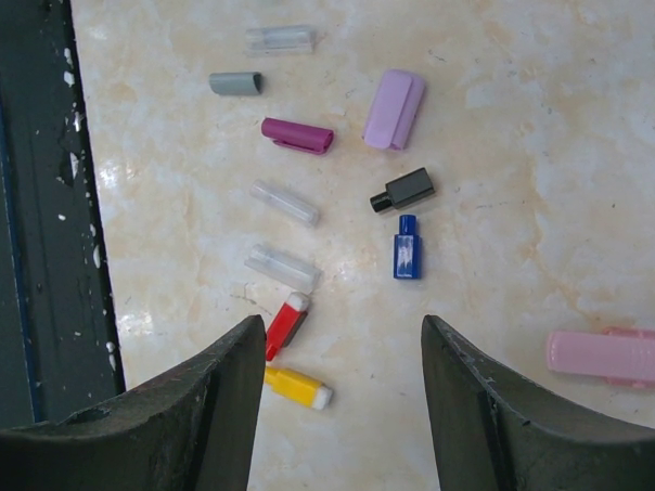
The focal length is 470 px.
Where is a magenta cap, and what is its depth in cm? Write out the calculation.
Location: (401, 87)
Opposite edges: (381, 147), (406, 72)
Span in pixels = √((406 − 381)² + (147 − 72)²) = 79 px
Real span ≈ 4.1 cm
Distance = focal length × real span / span in pixels = 470 × 4.1 / 79 = 24.4 cm
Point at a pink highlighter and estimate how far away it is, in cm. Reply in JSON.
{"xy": [641, 358], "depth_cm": 21.0}
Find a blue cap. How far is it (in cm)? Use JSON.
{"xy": [408, 219], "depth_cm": 24.4}
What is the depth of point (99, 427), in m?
0.066
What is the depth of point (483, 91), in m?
0.248
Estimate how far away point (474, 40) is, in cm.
25.1
